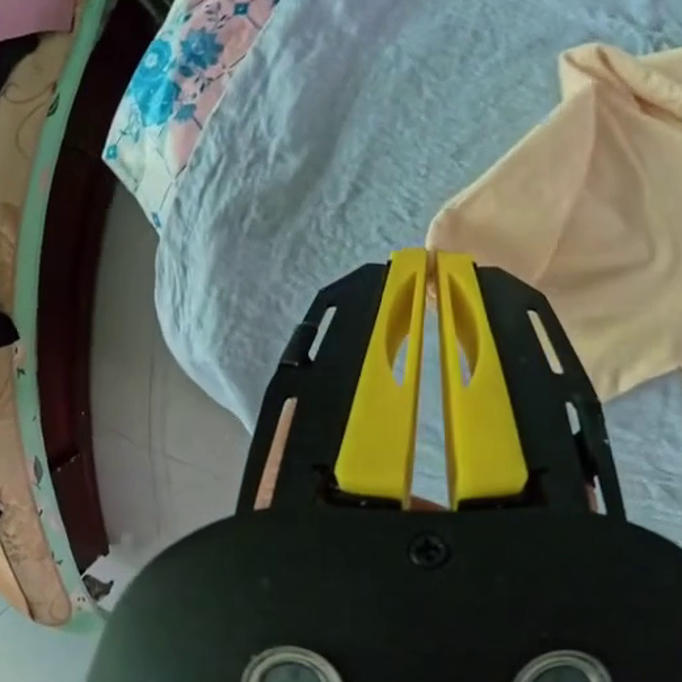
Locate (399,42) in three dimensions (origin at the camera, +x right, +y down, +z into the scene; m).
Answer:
(0.040, -0.261, 0.254)

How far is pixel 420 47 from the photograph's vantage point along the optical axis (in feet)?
0.83

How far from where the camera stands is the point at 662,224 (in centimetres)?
24.6

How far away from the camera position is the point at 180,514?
157.7cm

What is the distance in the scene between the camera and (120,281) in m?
1.42

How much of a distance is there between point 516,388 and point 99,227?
5.789 ft

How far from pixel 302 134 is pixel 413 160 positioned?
0.10 meters

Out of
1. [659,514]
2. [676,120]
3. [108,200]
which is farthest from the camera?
[108,200]

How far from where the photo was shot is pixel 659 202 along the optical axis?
0.794 ft

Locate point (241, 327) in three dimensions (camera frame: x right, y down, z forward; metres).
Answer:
(-0.084, -0.010, 0.313)

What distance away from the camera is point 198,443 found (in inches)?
57.55

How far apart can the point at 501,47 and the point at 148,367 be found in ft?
5.15

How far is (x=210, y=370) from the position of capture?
0.33 m

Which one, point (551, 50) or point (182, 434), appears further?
point (182, 434)

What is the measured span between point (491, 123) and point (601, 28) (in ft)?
0.61

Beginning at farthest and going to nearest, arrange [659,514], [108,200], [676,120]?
[108,200]
[659,514]
[676,120]

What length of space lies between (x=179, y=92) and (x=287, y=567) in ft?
1.29

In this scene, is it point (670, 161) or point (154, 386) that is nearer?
point (670, 161)

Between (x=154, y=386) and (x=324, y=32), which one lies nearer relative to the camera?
(x=324, y=32)

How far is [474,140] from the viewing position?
265mm

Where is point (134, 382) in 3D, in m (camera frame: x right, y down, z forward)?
(-0.874, 0.202, 1.485)

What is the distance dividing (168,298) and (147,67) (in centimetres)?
24.8

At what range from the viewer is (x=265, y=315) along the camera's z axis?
311 mm
